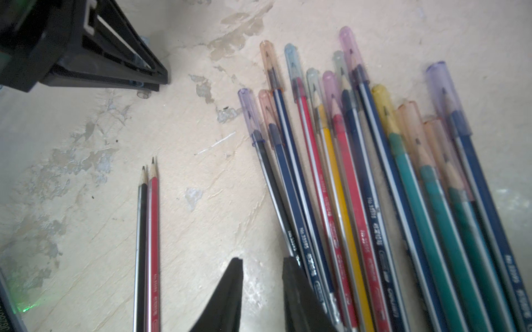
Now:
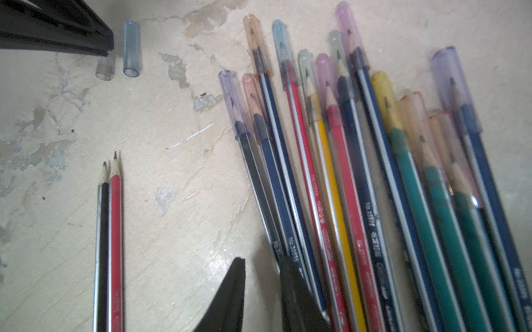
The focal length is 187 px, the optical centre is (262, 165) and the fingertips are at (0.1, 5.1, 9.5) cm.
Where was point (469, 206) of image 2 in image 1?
[462, 199]
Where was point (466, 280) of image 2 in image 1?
[460, 266]
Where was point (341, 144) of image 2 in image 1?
[345, 147]
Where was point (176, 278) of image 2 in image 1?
[203, 264]
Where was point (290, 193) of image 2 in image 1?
[301, 191]
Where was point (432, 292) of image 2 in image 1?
[429, 277]
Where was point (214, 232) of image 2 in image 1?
[235, 225]
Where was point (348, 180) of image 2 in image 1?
[352, 178]
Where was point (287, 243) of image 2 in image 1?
[298, 232]
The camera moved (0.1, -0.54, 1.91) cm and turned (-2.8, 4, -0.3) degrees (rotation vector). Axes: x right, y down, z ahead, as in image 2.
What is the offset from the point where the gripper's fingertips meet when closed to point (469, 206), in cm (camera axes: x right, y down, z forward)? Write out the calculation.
In image 1: (462, 199)
Lens distortion: small
Without the rotation = (462, 199) rotated by (2.8, -4, 0.3) degrees = (434, 189)
Parallax in x = 434 − 469 = -35 px
Pixels from centre = 434 − 262 = 172 px
Depth = (focal length × move right − pixels from centre × move ahead) ÷ parallax = (187 × 0.1 − 172 × 1.91) ÷ (-35) = (18.7 − 328.52) ÷ (-35) = -309.82 ÷ (-35) = 8.9 cm
Right of the camera = (x − centre x) × depth ÷ focal length = (469 − 262) × 8.9 ÷ 187 = 9.9 cm
Down from the camera = (y − centre y) × depth ÷ focal length = (206 − 165) × 8.9 ÷ 187 = 2.0 cm
Offset = (right, down, depth) − fingertips = (9.9, 2.0, 8.9) − (0.1, 5.1, 9.5) = (9.8, -3.1, -0.6) cm
If I closed now, would that point be between the fingertips? no
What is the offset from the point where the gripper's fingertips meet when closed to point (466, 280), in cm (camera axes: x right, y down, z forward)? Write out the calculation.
In image 1: (460, 266)
Lens distortion: small
Without the rotation = (460, 266) rotated by (2.8, -4, 0.3) degrees = (430, 249)
Parallax in x = 430 − 466 = -36 px
Pixels from centre = 430 − 262 = 168 px
Depth = (focal length × move right − pixels from centre × move ahead) ÷ parallax = (187 × 0.1 − 168 × 1.91) ÷ (-36) = (18.7 − 320.88) ÷ (-36) = -302.18 ÷ (-36) = 8.4 cm
Right of the camera ≈ 9.2 cm
Down from the camera ≈ 4.9 cm
Offset = (right, down, depth) − fingertips = (9.2, 4.9, 8.4) − (0.1, 5.1, 9.5) = (9.1, -0.2, -1.1) cm
If I closed now, would that point be between the fingertips? no
